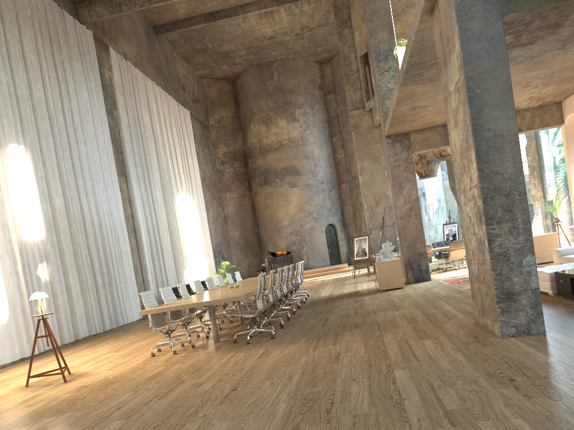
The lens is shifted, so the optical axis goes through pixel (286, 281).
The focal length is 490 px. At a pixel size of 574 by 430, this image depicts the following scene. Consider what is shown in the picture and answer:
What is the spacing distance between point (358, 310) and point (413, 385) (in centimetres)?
522

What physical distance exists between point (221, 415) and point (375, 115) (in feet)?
52.4

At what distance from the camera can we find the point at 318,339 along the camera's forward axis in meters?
6.91

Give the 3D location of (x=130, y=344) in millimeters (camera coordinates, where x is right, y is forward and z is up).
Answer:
(-3108, 9771, -1241)

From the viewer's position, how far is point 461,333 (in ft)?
18.8

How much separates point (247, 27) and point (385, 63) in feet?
38.9

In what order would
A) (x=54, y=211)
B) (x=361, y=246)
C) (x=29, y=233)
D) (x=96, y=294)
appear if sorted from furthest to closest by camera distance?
1. (x=361, y=246)
2. (x=96, y=294)
3. (x=54, y=211)
4. (x=29, y=233)

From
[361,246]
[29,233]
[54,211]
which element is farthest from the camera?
[361,246]

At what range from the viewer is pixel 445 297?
913cm

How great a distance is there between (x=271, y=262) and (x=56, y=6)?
14.8 m

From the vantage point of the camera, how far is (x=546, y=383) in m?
3.58

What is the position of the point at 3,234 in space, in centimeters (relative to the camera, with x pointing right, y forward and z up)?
(-548, 953, 90)

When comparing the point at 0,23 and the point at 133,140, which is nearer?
the point at 0,23

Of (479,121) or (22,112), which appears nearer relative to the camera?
(479,121)

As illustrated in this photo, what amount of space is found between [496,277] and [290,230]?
2174 cm

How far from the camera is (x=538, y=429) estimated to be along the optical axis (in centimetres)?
282

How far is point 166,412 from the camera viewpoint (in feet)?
14.6

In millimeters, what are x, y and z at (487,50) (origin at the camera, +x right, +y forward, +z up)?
(2034, 4999, 2351)

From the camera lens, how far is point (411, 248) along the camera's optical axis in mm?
12730

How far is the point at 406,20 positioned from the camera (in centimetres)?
1516

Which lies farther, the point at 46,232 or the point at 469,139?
the point at 46,232

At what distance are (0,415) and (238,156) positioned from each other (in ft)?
79.1

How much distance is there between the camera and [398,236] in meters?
13.1
